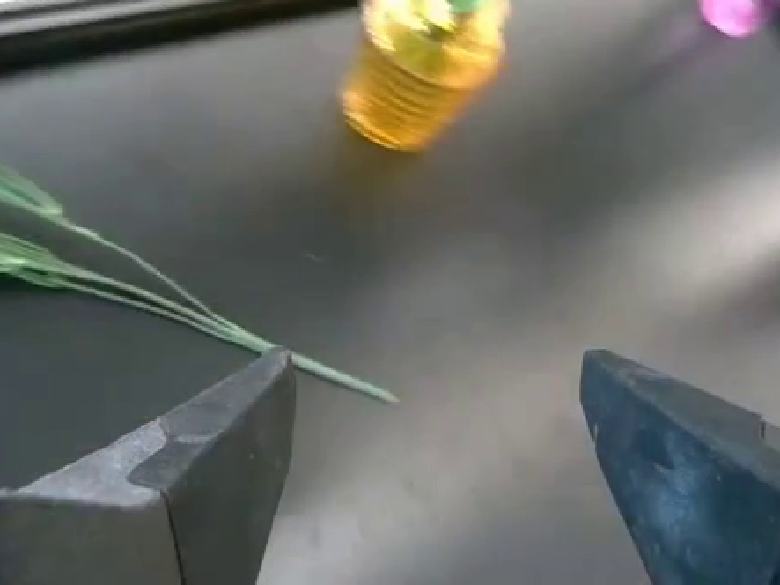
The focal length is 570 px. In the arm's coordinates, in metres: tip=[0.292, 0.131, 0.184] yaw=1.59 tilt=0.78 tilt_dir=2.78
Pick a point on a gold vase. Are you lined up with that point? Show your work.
Gold vase: pixel (421, 71)
Where the gripper would land if it went straight down: (276, 443)
Offset right in the image: about 0.047 m
Offset up in the image: about 0.177 m
Image right, in the arm's axes = (cos(yaw), sin(yaw)) = (cos(1.59), sin(1.59)) = (-0.019, 1.000)
Image up, in the arm's axes = (-sin(yaw), cos(yaw)) = (-1.000, -0.019)
Move = offset right * image right + offset up * image up = 0.047 * (-0.019, 1.000) + 0.177 * (-1.000, -0.019) = (-0.178, 0.044) m
New position = tip + move = (0.292, 0.131) + (-0.178, 0.044) = (0.114, 0.175) m
Distance to move = sqrt((-0.178)^2 + 0.044^2) = 0.183 m
Lined up (within 0.02 m)? 0.183 >= 0.02, so no
